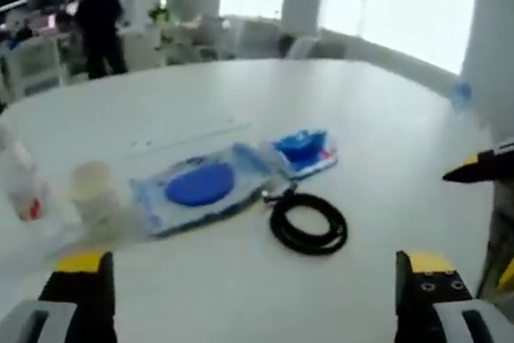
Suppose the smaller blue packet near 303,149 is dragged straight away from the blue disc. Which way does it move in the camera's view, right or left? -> right
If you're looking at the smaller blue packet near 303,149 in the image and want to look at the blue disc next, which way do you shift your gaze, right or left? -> left
